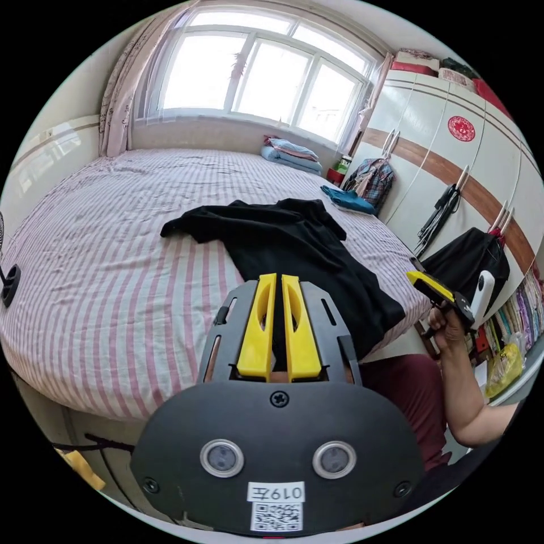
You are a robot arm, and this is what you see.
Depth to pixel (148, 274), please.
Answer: 31.9 cm.
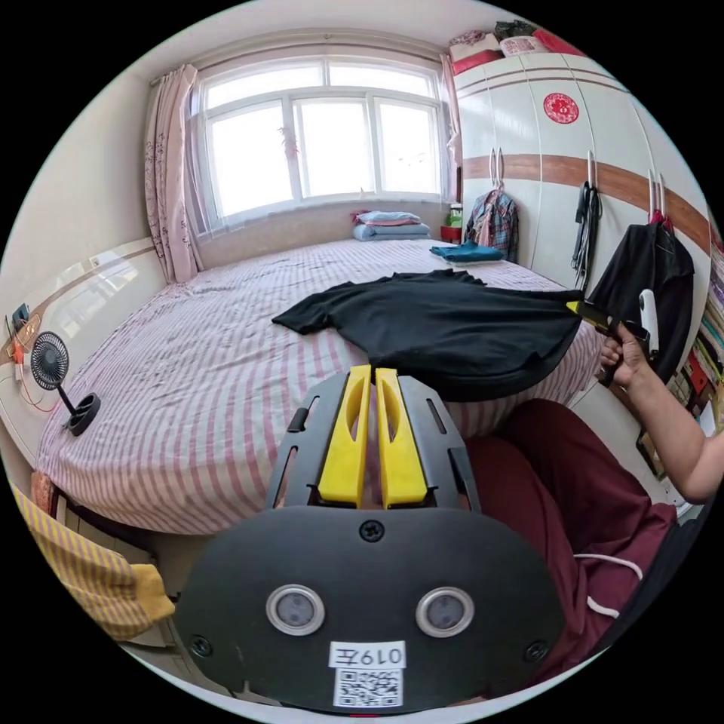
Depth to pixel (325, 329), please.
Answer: 61.6 cm.
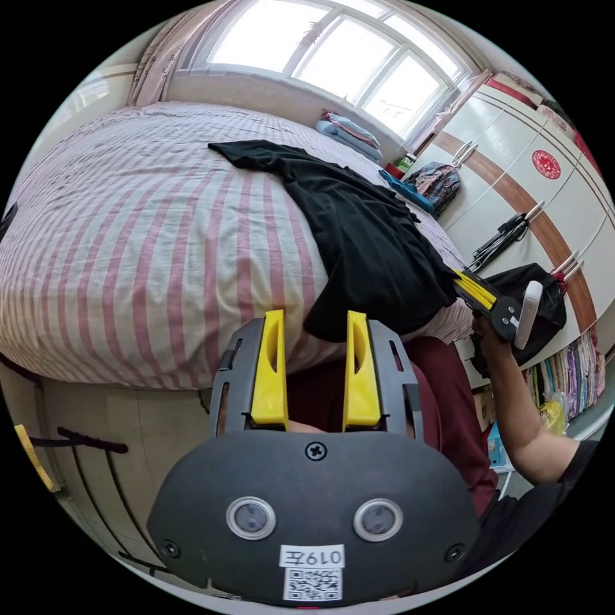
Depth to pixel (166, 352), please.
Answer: 16.4 cm.
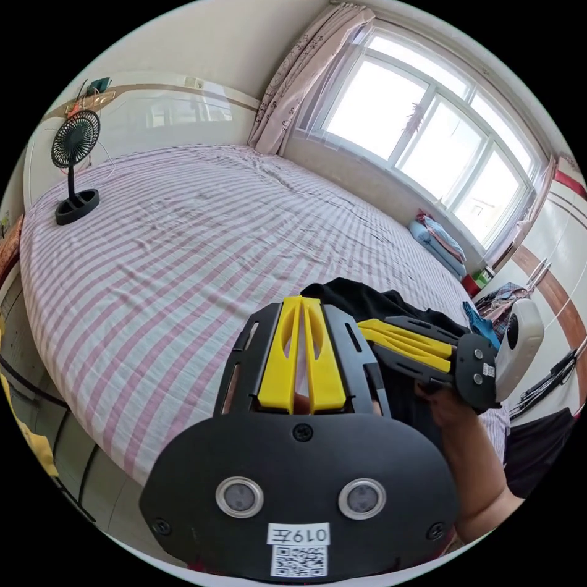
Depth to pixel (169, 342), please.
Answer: 21.9 cm.
